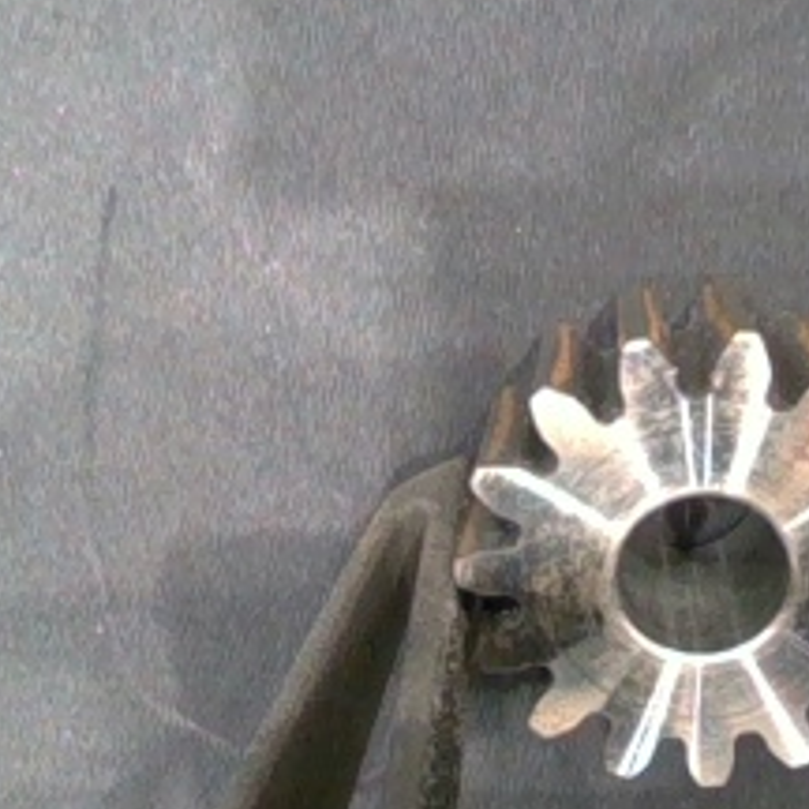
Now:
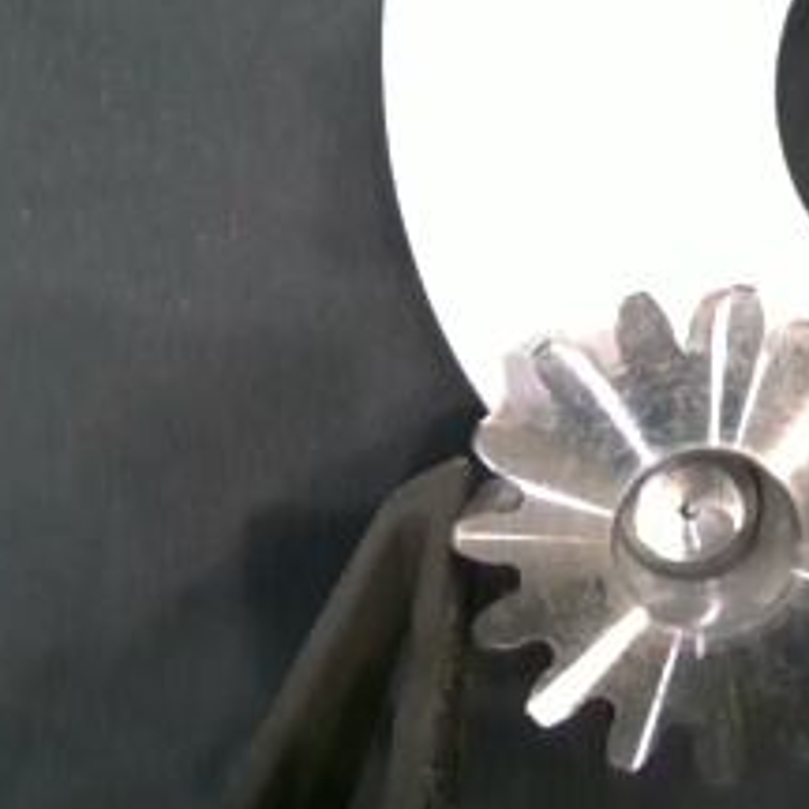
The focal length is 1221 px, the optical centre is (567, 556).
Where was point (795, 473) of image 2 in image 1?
moved
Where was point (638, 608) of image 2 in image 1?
moved
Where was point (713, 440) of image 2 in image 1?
moved
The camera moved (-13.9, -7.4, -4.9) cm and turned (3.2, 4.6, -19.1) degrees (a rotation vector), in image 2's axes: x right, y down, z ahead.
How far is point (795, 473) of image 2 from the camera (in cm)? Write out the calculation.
Match in image 1: it moved, so can't triangulate
Depth by eye ≈ 9.9 cm
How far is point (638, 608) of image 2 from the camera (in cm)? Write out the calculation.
Match in image 1: it moved, so can't triangulate
Depth by eye ≈ 10.2 cm
